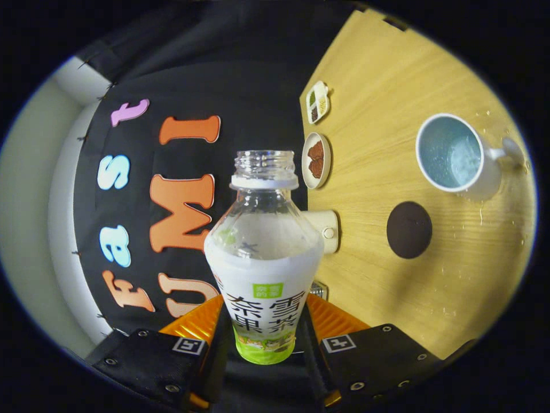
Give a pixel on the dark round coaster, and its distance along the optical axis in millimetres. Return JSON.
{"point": [409, 229], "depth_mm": 237}
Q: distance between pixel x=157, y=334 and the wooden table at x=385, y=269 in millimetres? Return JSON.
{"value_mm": 341}
